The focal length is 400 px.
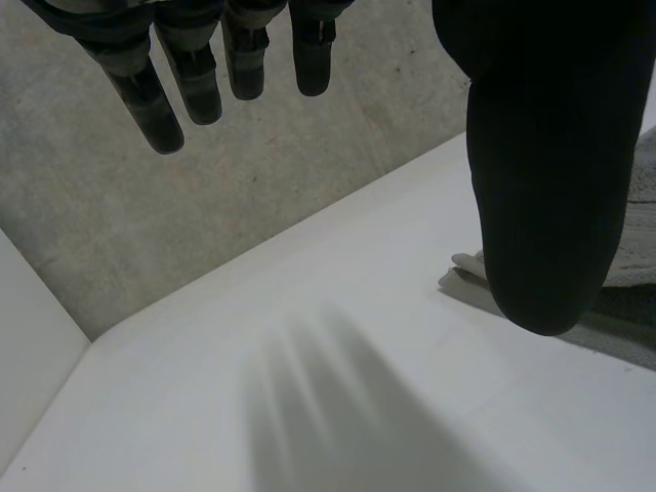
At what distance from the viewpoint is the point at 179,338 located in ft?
1.515

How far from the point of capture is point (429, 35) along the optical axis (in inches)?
27.42

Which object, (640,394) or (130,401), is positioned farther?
(130,401)

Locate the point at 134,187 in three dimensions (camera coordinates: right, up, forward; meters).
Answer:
(-0.301, 0.097, 0.621)

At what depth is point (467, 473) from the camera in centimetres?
16.7

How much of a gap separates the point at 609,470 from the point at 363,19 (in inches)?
27.31

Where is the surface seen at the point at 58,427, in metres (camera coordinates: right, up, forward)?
(-0.267, -0.177, 0.394)

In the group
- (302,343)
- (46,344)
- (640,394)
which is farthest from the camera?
(46,344)

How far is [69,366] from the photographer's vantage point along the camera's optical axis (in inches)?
21.29

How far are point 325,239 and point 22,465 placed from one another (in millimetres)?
387

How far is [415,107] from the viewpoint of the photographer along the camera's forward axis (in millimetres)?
717

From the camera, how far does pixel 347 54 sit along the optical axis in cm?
66.7

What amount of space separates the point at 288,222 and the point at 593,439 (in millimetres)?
579

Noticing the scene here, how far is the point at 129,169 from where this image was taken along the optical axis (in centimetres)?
61.4

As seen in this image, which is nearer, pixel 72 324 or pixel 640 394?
pixel 640 394

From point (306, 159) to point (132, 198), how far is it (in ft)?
0.934

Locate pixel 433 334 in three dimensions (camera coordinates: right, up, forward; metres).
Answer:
(0.067, -0.055, 0.257)

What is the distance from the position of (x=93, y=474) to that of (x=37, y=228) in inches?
17.68

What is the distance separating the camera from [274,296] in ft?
1.454

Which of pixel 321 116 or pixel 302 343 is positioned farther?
pixel 321 116

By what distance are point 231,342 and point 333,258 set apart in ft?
0.489

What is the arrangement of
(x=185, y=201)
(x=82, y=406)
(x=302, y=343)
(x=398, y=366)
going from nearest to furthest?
(x=398, y=366)
(x=302, y=343)
(x=82, y=406)
(x=185, y=201)

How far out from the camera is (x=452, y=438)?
0.606 feet
